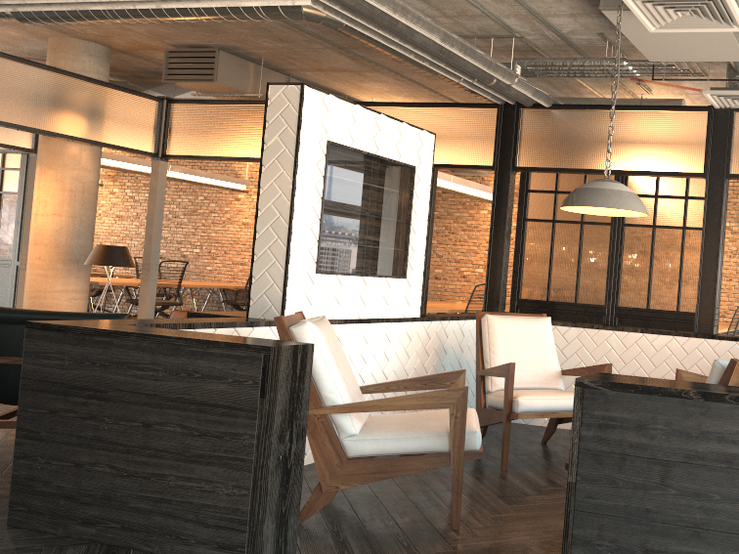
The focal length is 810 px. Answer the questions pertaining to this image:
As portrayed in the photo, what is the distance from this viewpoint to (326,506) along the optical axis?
4186mm

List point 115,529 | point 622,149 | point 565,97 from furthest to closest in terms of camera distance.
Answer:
point 565,97 > point 622,149 > point 115,529

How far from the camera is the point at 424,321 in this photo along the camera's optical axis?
5.96 meters

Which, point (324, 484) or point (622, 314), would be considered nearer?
point (324, 484)

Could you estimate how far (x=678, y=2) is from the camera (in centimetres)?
414

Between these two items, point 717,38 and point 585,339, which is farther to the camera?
point 585,339

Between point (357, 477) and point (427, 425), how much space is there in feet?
1.20

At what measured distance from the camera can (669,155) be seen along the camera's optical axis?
6583mm

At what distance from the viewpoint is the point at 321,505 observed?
3.90m

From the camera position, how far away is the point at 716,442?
2.35 meters

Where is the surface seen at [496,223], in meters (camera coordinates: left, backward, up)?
(-1.09, -7.50, 0.49)

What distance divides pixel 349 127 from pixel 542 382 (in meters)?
2.02

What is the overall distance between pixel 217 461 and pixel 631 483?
1.61 m

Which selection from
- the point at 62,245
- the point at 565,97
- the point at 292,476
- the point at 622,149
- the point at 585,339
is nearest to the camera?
the point at 292,476

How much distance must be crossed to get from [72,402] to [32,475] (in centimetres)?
35

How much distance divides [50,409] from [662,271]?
5.42 metres

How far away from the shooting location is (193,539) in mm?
3486

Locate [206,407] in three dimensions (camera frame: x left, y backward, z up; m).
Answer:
(0.56, -3.48, -0.49)

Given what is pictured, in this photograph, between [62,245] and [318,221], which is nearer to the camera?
[318,221]

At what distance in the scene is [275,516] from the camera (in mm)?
3410

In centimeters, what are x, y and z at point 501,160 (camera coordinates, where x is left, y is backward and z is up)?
(-114, -749, 106)

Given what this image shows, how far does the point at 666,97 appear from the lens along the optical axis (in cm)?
778

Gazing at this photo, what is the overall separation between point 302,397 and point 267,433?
0.68 ft
